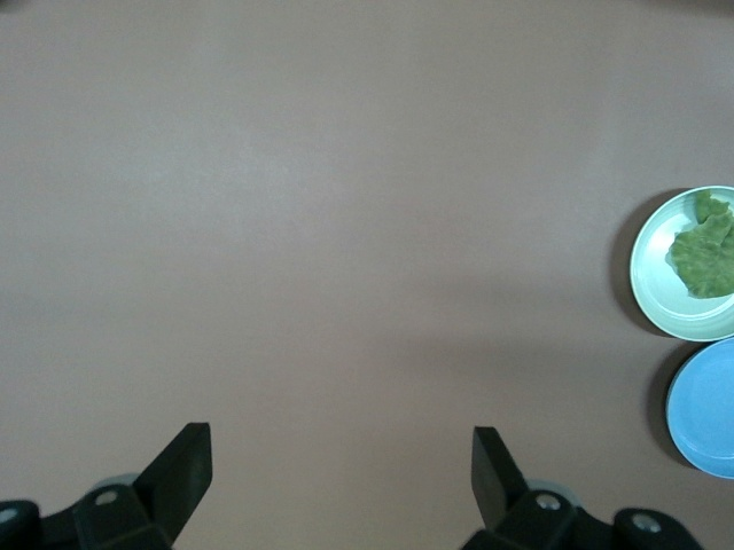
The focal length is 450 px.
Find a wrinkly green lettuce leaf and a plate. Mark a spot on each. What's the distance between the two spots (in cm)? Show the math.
Wrinkly green lettuce leaf: pixel (702, 251), depth ~ 56.3 cm
Plate: pixel (700, 411), depth ~ 59.7 cm
Gap across the image ~ 21.7 cm
Depth gap = 59.7 - 56.3 = 3.4 cm
Distance = sqrt(gap across the image**2 + depth gap**2) = sqrt(21.7**2 + 3.4**2) = 22.0 cm
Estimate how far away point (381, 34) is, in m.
0.559
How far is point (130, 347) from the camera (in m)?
0.604
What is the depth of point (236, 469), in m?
0.621
